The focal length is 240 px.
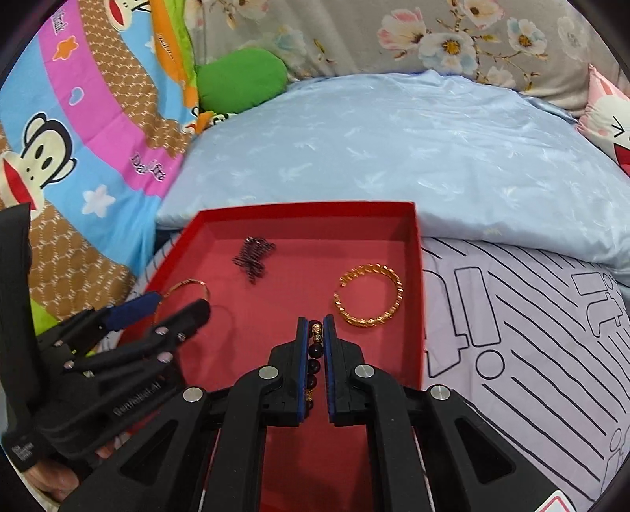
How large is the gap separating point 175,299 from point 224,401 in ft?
0.69

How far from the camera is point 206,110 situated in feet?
2.08

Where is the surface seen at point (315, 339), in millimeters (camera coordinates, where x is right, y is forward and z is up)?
(0, 122, -38)

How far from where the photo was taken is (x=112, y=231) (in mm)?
305

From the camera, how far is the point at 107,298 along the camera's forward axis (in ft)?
0.84

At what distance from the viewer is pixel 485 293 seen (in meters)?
0.17

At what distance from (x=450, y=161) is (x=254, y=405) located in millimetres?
321

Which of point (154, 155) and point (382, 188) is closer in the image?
point (382, 188)

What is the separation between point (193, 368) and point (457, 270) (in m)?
0.26

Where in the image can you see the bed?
[531, 315]

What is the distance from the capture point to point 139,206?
338 mm

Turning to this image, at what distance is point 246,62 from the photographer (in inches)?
24.48

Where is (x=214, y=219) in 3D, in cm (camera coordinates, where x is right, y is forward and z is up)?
(-12.1, 27.0, 5.4)

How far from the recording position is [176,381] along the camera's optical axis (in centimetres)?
9.1

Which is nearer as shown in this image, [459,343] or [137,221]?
[459,343]

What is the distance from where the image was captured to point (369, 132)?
344 millimetres

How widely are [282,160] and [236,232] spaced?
0.436 feet

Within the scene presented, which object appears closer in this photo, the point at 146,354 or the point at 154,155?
the point at 146,354
